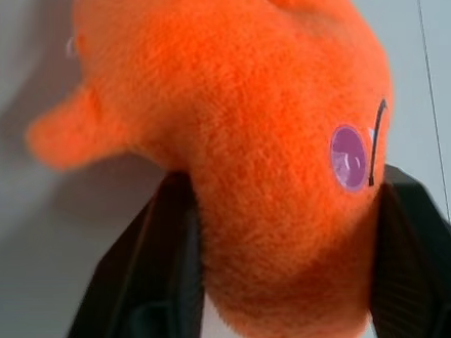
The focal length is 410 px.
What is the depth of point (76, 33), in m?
0.085
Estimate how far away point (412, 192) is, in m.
0.073
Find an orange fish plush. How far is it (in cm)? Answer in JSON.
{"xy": [239, 137], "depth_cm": 7.0}
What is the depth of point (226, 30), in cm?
7.7
